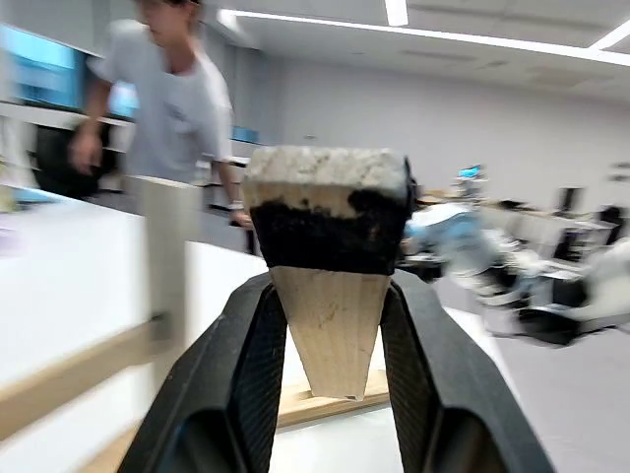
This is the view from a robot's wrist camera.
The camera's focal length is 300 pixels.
Judging by eye, pixel [464, 213] is 32.6 cm from the camera.
Pixel [248, 306] is at a depth of 7.1 cm.
Pixel [326, 362] lies at a distance from pixel [248, 306] of about 4.9 cm.
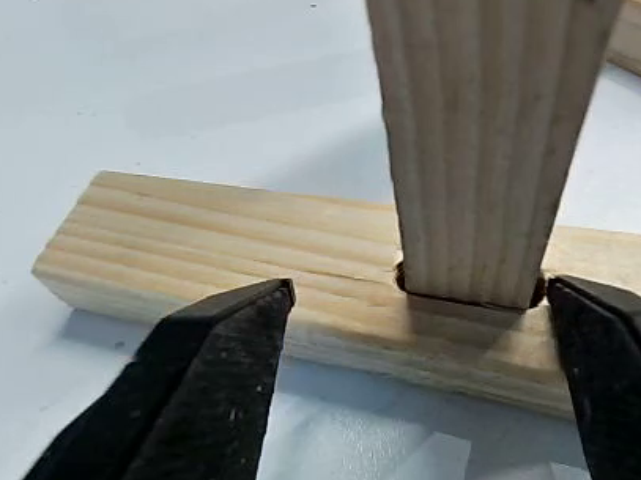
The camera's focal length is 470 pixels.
Judging by eye, pixel [600, 321] is 6.7 cm from the camera.
Pixel [183, 378] is at a depth of 6.5 cm.
Pixel [610, 358] lies at a distance from pixel [432, 397] of about 4.7 cm.
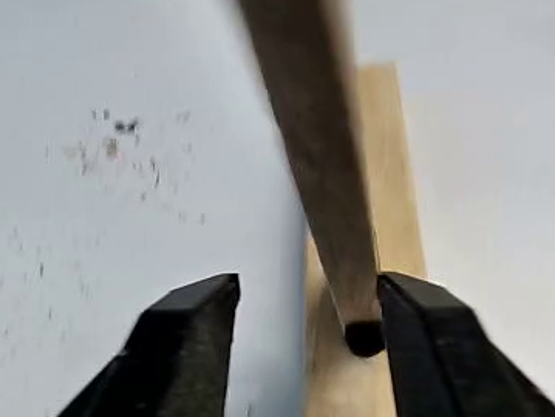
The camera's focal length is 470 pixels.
Judging by eye, pixel [91, 275] is 19.3 cm from the camera.
Pixel [453, 380] is at a depth of 5.9 cm.
Pixel [121, 203] lies at a distance from pixel [91, 275] of about 4.1 cm.
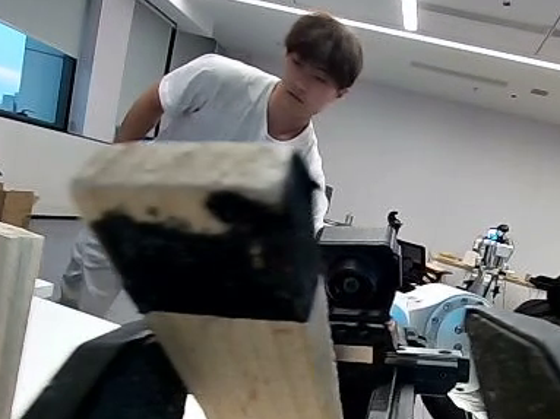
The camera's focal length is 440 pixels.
Judging by eye, pixel [325, 24] is 105.0 cm from the camera.
Pixel [551, 390] is at a depth of 5.6 cm.
Pixel [180, 397] lies at a distance from pixel [296, 108] of about 106.9 cm.
